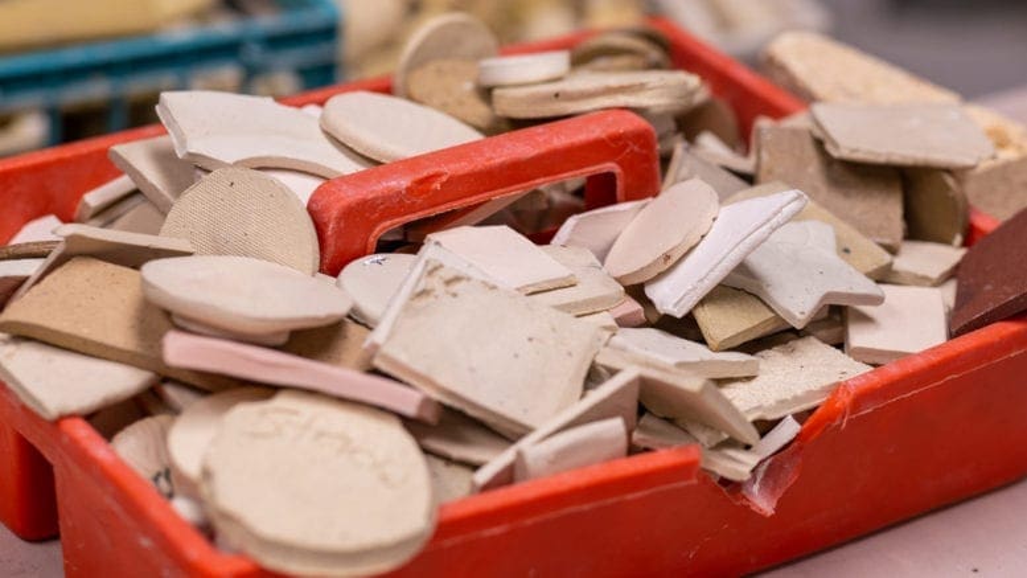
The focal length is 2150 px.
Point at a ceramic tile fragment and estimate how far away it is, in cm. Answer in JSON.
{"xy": [294, 373], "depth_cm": 67.6}
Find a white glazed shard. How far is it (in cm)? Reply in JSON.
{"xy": [250, 135], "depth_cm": 78.9}
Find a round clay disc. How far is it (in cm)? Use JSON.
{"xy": [600, 94], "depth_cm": 83.2}
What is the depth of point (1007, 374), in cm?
77.8
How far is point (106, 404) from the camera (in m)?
0.70
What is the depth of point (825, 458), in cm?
74.5
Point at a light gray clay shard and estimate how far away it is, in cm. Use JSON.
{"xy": [489, 351], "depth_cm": 70.4}
